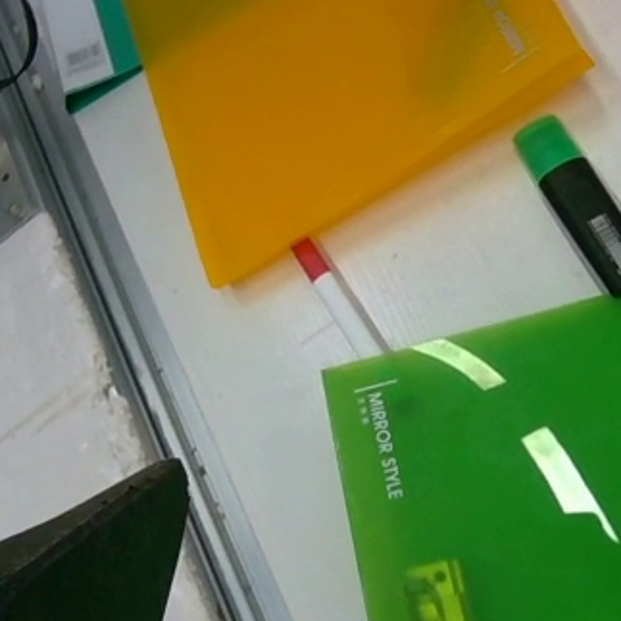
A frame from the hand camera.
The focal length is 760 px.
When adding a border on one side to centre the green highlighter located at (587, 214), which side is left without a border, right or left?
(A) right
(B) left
(B)
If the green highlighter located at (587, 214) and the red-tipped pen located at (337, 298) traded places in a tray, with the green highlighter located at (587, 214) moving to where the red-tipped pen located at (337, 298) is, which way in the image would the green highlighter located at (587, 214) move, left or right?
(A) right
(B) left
(B)
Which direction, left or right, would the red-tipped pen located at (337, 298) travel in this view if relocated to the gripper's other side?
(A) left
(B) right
(B)
